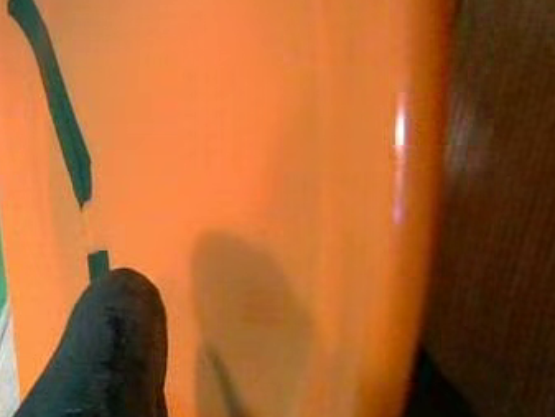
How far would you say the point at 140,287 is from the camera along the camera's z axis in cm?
8.2

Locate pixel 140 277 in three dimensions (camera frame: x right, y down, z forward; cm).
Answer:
(-1.8, 0.9, 8.4)

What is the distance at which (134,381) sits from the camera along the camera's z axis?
0.067 meters

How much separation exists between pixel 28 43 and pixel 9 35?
0.014 meters

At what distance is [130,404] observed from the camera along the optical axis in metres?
0.065

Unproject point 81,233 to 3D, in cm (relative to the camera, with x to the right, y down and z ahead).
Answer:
(-5.2, 0.7, 17.1)

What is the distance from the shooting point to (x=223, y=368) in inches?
3.96

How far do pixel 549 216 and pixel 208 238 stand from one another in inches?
1.93

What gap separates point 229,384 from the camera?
0.099 meters

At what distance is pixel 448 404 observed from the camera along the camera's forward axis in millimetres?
73

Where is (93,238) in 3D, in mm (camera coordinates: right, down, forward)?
(-46, 7, 163)

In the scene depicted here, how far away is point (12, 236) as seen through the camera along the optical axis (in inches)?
8.77

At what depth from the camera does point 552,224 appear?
0.094m

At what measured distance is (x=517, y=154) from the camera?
10.1 cm
